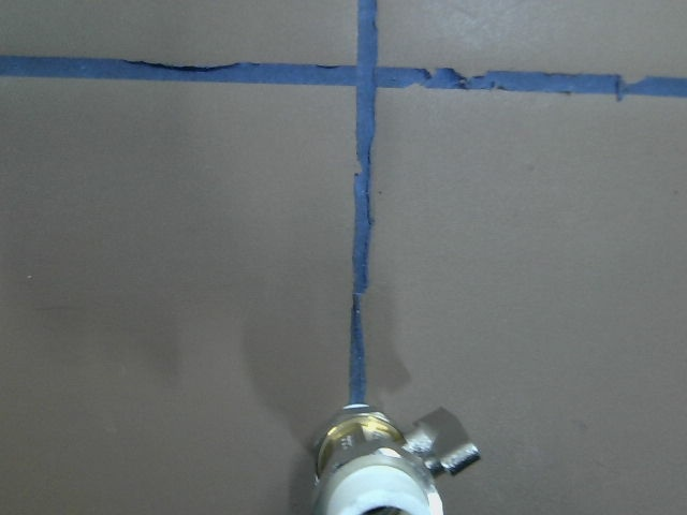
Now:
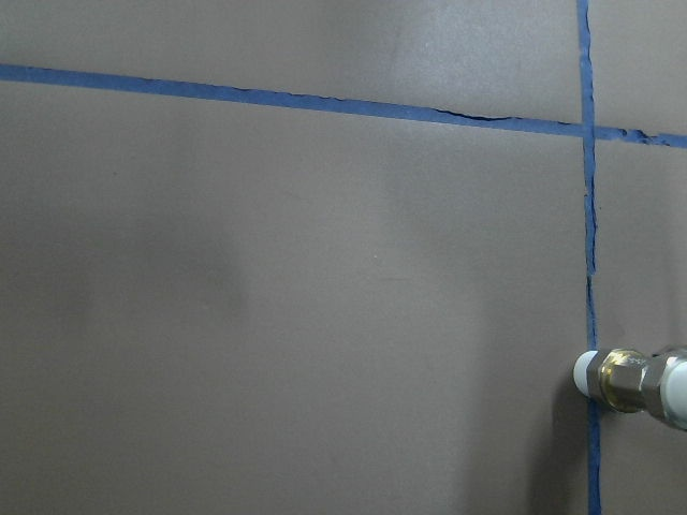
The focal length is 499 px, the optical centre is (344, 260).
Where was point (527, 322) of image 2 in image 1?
[255, 364]
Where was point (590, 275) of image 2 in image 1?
[359, 293]
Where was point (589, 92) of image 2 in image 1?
[371, 17]
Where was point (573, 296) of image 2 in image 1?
[330, 325]
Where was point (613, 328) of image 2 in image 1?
[392, 371]
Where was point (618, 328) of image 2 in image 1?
[400, 371]
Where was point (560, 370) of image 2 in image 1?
[305, 433]
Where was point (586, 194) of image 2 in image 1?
[358, 173]
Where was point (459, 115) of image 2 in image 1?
[161, 66]
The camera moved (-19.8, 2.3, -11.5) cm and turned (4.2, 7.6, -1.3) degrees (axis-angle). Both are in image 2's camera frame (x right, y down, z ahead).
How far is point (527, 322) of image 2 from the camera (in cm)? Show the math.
Match in image 1: (255, 364)
Lens distortion: small
Without the rotation = (255, 364) rotated by (-4.2, -7.6, 1.3) degrees = (179, 404)
Disparity in x = 179 − 527 = -348 px
Pixels from centre = 179 − 344 = -165 px
Depth = (focal length × move right − pixels from centre × move ahead) ÷ disparity = (499 × (-19.8) − (-165) × (-11.5)) ÷ (-348) = (-9880.2 − 1897.5) ÷ (-348) = -11777.7 ÷ (-348) = 33.8 cm
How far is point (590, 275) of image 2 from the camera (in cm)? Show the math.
Match in image 1: (359, 293)
Lens distortion: small
Without the rotation = (359, 293) rotated by (-4.2, -7.6, 1.3) degrees = (291, 330)
Disparity in x = 291 − 590 = -299 px
Pixels from centre = 291 − 344 = -53 px
Depth = (focal length × move right − pixels from centre × move ahead) ÷ disparity = (499 × (-19.8) − (-53) × (-11.5)) ÷ (-299) = (-9880.2 − 609.5) ÷ (-299) = -10489.7 ÷ (-299) = 35.1 cm
